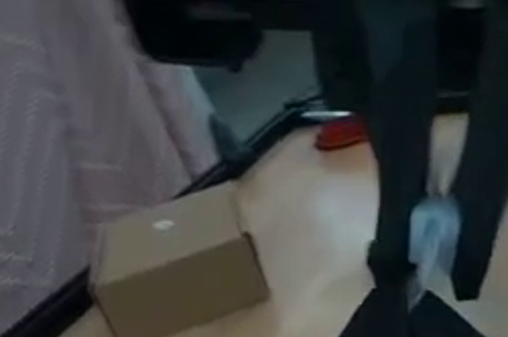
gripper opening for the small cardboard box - 0.102 m.
